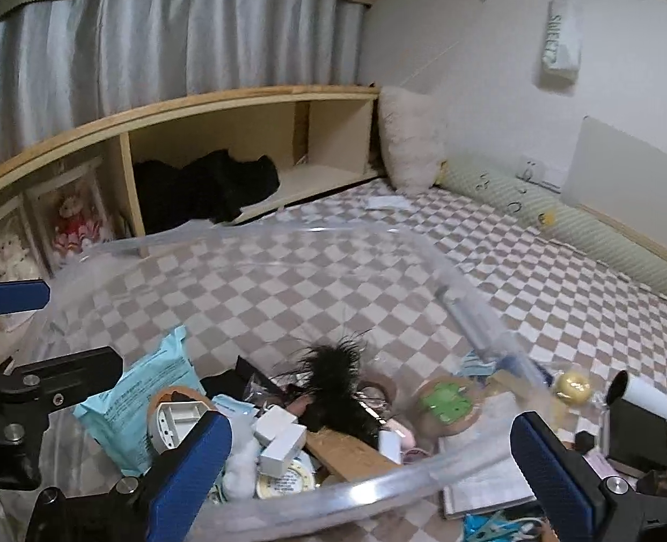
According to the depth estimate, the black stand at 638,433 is 256 millimeters from the camera.
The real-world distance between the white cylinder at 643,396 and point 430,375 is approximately 344 millimeters.
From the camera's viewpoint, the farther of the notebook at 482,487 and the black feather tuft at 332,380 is the black feather tuft.
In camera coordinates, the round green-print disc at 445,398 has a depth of 374 millimeters.
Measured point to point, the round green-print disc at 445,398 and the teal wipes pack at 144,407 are 344 millimeters apart.
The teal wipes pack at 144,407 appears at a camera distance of 256 millimeters.
